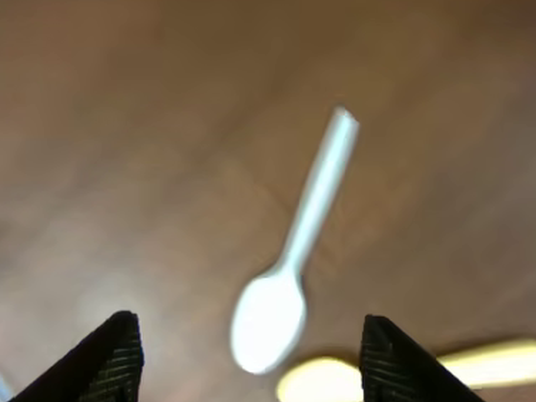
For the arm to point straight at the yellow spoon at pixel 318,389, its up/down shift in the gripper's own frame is one hundred eighty-one millimetres down.
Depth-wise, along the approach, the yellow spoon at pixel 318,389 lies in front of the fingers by one hundred thirty-six millimetres.
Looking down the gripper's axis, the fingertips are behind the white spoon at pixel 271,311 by one hundred fifty-eight millimetres.
